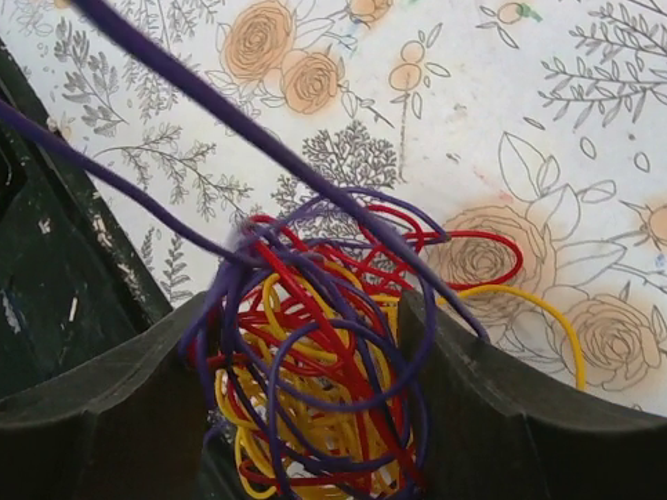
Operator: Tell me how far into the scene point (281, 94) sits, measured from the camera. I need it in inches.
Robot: about 9.2 inches
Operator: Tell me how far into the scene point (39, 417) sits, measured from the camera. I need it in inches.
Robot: about 2.5 inches
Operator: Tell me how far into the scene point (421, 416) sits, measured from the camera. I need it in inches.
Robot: about 4.7 inches
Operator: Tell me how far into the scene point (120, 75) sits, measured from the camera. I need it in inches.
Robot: about 11.4 inches
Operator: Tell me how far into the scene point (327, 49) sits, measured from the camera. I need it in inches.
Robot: about 8.8 inches
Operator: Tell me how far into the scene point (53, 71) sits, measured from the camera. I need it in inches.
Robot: about 12.7 inches
